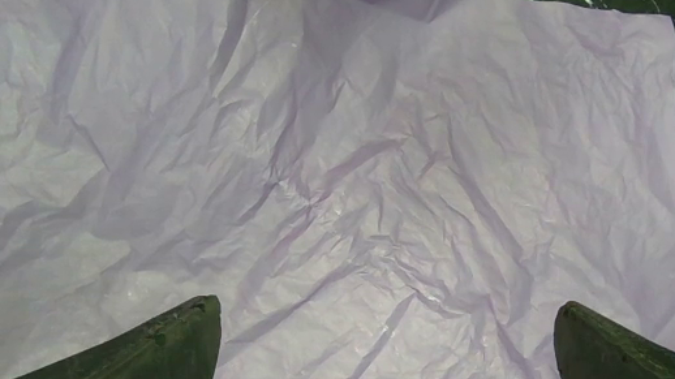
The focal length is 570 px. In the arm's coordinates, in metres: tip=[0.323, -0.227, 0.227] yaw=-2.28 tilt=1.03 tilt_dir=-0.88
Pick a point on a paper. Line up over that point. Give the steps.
Paper: pixel (179, 113)
Spot straight below the gripper: (299, 316)
Offset right in the image ≈ -0.071 m
Offset up in the image ≈ 0.108 m
Image right, in the arm's axes = (cos(yaw), sin(yaw)) = (cos(-2.28), sin(-2.28)) = (-0.651, -0.759)
Image up, in the arm's axes = (-sin(yaw), cos(yaw)) = (0.759, -0.651)
Move = offset right · image right + offset up · image up = -0.071 · (-0.651, -0.759) + 0.108 · (0.759, -0.651) = (0.128, -0.016) m
Target = tip + move = (0.323, -0.227) + (0.128, -0.016) = (0.451, -0.243) m
Length of the move = √(0.128² + (-0.016)²) = 0.129 m
Lined up to begin with (within 0.02 m)? 0.129 ≥ 0.02, so no
